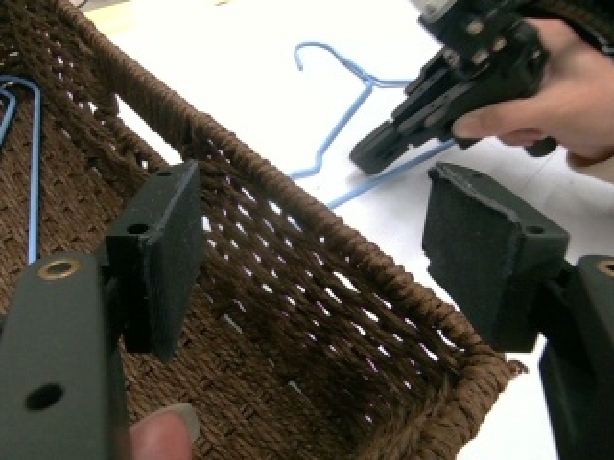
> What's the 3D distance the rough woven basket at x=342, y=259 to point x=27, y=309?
104 mm
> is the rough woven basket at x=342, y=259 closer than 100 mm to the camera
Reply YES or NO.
NO
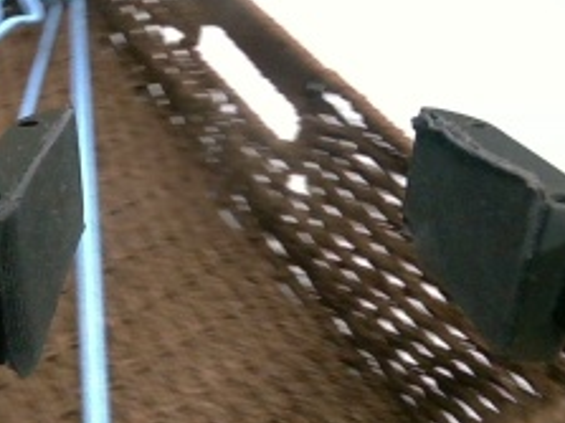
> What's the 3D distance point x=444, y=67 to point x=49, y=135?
424 mm
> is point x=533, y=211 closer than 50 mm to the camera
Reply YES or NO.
NO
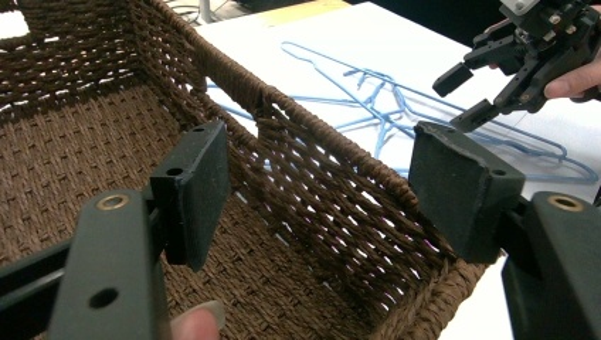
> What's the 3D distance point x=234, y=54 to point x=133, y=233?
424 mm
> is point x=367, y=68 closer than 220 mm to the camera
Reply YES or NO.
NO
